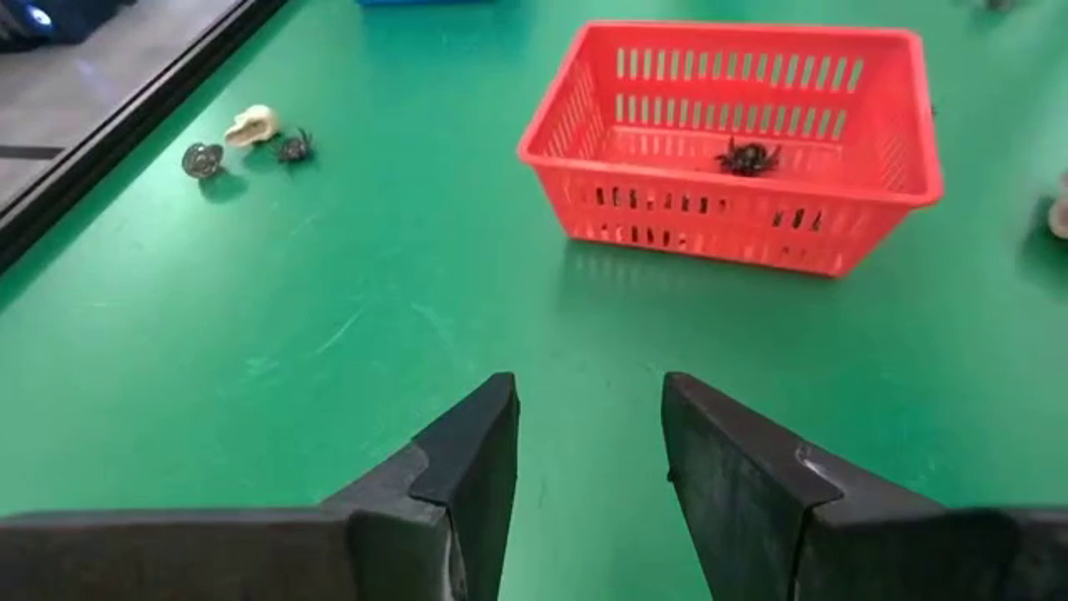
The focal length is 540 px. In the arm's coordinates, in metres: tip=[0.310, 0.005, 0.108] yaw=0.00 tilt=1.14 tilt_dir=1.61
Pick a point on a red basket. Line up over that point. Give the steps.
Red basket: pixel (731, 146)
Spot straight below the gripper: (596, 553)
Gap right in the picture ≈ 0.085 m
Gap up in the picture ≈ 0.193 m
Picture right, in the arm's axes = (cos(yaw), sin(yaw)) = (cos(0.00), sin(0.00)) = (1.000, 0.000)
Picture up, in the arm's axes = (-sin(yaw), cos(yaw)) = (0.000, 1.000)
Move = gap right × picture right + gap up × picture up = 0.085 × (1.000, 0.000) + 0.193 × (0.000, 1.000) = (0.085, 0.193) m
New position = tip + move = (0.310, 0.005) + (0.085, 0.193) = (0.395, 0.198) m
Length of the move = √(0.085² + 0.193²) = 0.211 m
Lined up already (within 0.02 m)? 0.211 ≥ 0.02, so no
